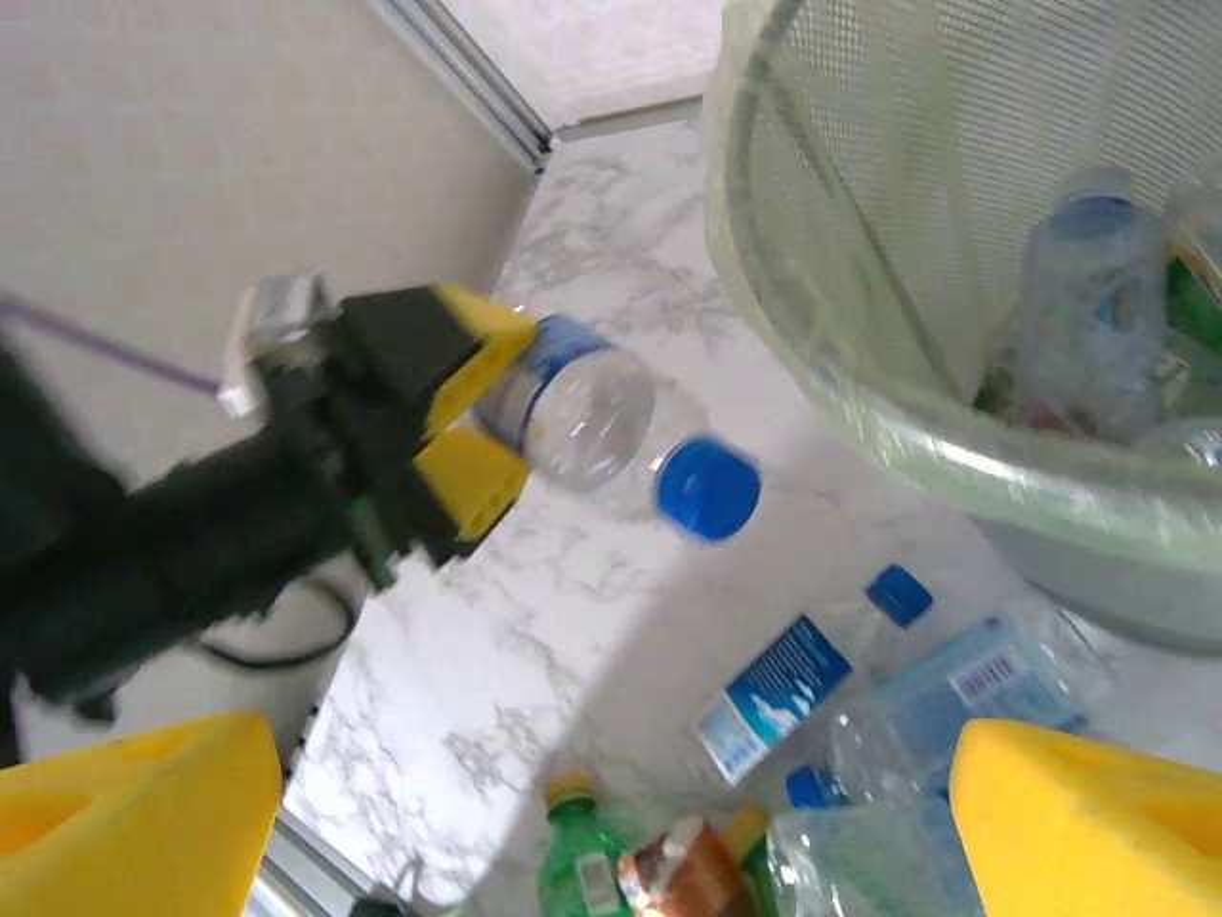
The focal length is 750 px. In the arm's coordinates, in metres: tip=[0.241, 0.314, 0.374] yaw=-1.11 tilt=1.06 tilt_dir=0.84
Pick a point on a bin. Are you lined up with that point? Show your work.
Bin: at (892, 142)
Spot straight below the gripper: (1037, 854)
Gap right in the picture ≈ 0.037 m (measured parallel to the ground, though from here the point appears left of the landing spot)
Gap up in the picture ≈ 0.243 m
Picture right, in the arm's axes = (cos(yaw), sin(yaw)) = (cos(-1.11), sin(-1.11)) = (0.445, -0.896)
Picture up, in the arm's axes = (-sin(yaw), cos(yaw)) = (0.896, 0.445)
Move = gap right × picture right + gap up × picture up = 0.037 × (0.445, -0.896) + 0.243 × (0.896, 0.445) = (0.234, 0.075) m
Goal = tip + move = (0.241, 0.314) + (0.234, 0.075) = (0.475, 0.389) m
Length of the move = √(0.234² + 0.075²) = 0.246 m
Lined up (within 0.02 m)? 0.246 ≥ 0.02, so no
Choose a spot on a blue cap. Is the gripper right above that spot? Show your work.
Blue cap: at (707, 491)
Spot straight below the gripper: (1037, 854)
Gap right in the picture ≈ -0.036 m
Gap up in the picture ≈ 0.092 m
Picture right, in the arm's axes = (cos(yaw), sin(yaw)) = (cos(-1.11), sin(-1.11)) = (0.445, -0.896)
Picture up, in the arm's axes = (-sin(yaw), cos(yaw)) = (0.896, 0.445)
Move = gap right × picture right + gap up × picture up = -0.036 × (0.445, -0.896) + 0.092 × (0.896, 0.445) = (0.066, 0.073) m
Goal = tip + move = (0.241, 0.314) + (0.066, 0.073) = (0.307, 0.387) m
Length of the move = √(0.066² + 0.073²) = 0.098 m
Lined up (within 0.02 m)? 0.098 ≥ 0.02, so no
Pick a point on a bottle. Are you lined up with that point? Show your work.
Bottle: at (608, 428)
Spot straight below the gripper: (1037, 854)
Gap right in the picture ≈ -0.062 m
Gap up in the picture ≈ 0.117 m
Picture right, in the arm's axes = (cos(yaw), sin(yaw)) = (cos(-1.11), sin(-1.11)) = (0.445, -0.896)
Picture up, in the arm's axes = (-sin(yaw), cos(yaw)) = (0.896, 0.445)
Move = gap right × picture right + gap up × picture up = -0.062 × (0.445, -0.896) + 0.117 × (0.896, 0.445) = (0.077, 0.108) m
Goal = tip + move = (0.241, 0.314) + (0.077, 0.108) = (0.318, 0.422) m
Length of the move = √(0.077² + 0.108²) = 0.133 m
Lined up (within 0.02 m)? 0.133 ≥ 0.02, so no
